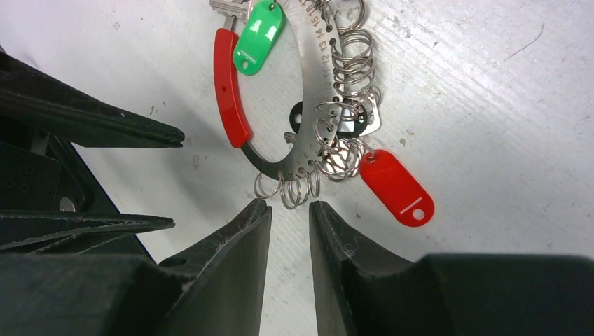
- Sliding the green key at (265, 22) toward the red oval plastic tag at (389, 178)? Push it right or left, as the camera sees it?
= right
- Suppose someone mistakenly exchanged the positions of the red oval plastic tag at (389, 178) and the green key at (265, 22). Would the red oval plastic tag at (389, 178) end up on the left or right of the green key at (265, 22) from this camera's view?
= left
